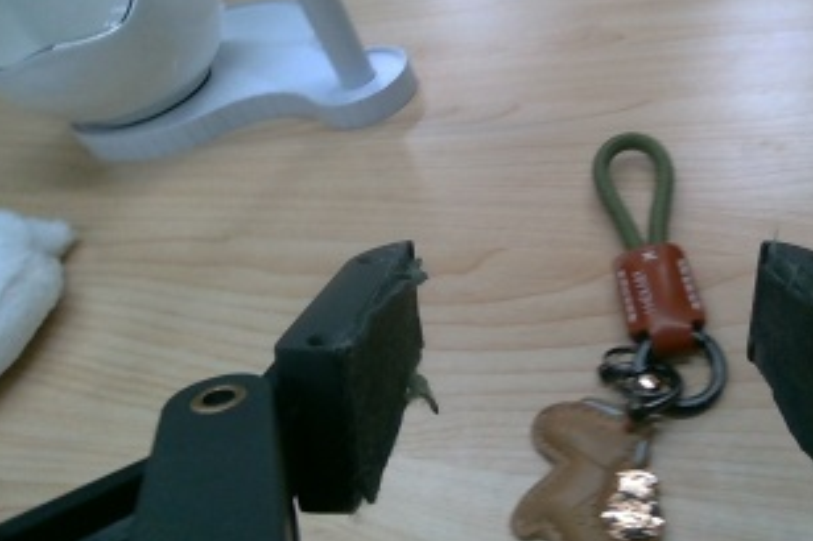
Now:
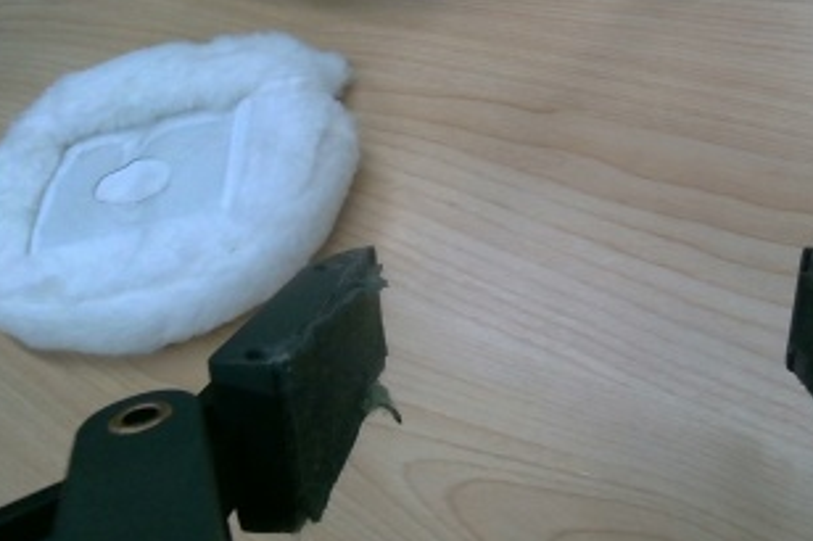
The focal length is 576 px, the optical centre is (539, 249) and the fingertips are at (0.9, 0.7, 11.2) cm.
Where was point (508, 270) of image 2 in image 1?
[165, 360]
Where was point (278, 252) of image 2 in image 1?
out of view
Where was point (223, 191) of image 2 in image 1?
out of view
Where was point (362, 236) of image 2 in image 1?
[55, 358]
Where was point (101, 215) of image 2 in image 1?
out of view
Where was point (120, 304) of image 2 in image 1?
out of view
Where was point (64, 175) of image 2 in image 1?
out of view
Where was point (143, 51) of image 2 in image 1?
out of view
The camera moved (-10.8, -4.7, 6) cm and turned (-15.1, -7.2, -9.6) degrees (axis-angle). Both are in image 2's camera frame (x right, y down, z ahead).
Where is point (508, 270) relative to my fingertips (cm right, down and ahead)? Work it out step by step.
In image 1: (165, 360)
Lens distortion: small
With the camera's turn undone = (165, 360) rotated by (15.1, 7.2, 9.6) degrees = (261, 151)
Parallax in x = 261 − 508 = -247 px
Pixels from centre = 261 − 539 = -278 px
Depth = (focal length × move right − pixels from centre × move ahead) ÷ parallax = (576 × (-10.8) − (-278) × 6) ÷ (-247) = (-6220.8 − (-1668)) ÷ (-247) = -4552.8 ÷ (-247) = 18.4 cm
Right of the camera = (x − centre x) × depth ÷ focal length = (508 − 539) × 18.4 ÷ 576 = -1.0 cm
Down from the camera = (y − centre y) × depth ÷ focal length = (270 − 249) × 18.4 ÷ 576 = 0.7 cm
From the fingertips = (right, down, depth) − fingertips = (-1.0, 0.7, 18.4) − (0.9, 0.7, 11.2) = (-1.9, 0.0, 7.2) cm
Between the fingers? no
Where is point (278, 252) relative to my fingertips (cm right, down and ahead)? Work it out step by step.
In image 1: out of view, so can't triangulate
Depth by eye ≈ 17.8 cm
Right of the camera = (x − centre x) × depth ÷ focal length = (278 − 539) × 17.8 ÷ 576 = -8.1 cm
Down from the camera = (y − centre y) × depth ÷ focal length = (252 − 249) × 17.8 ÷ 576 = 0.1 cm
From the fingertips = (right, down, depth) − fingertips = (-8.1, 0.1, 17.8) − (0.9, 0.7, 11.2) = (-9.0, -0.6, 6.6) cm
Between the fingers? no
